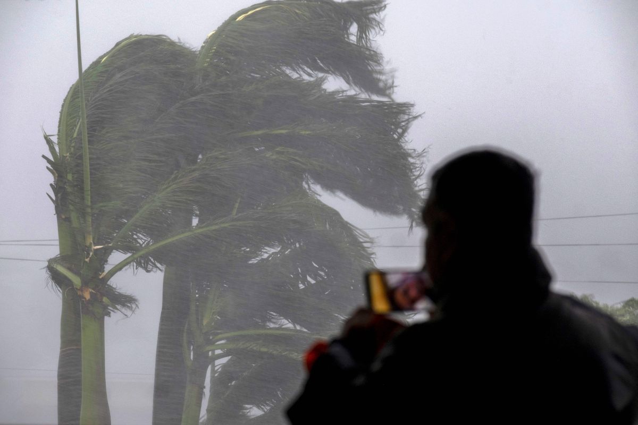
Give the depth of the smartphone at (398, 290) relative to the camera. (Unit: feet)
5.3 ft
what length is the smartphone at (398, 290)
(Unit: feet)
0.4 ft
check: width of the smartphone at (398, 290) < 0.1 ft?
no
